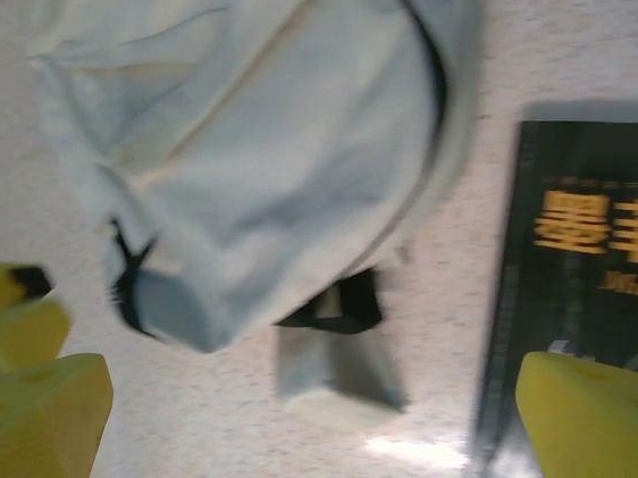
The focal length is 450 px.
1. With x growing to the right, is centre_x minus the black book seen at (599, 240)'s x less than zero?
yes
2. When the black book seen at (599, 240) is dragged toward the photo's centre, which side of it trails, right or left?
right
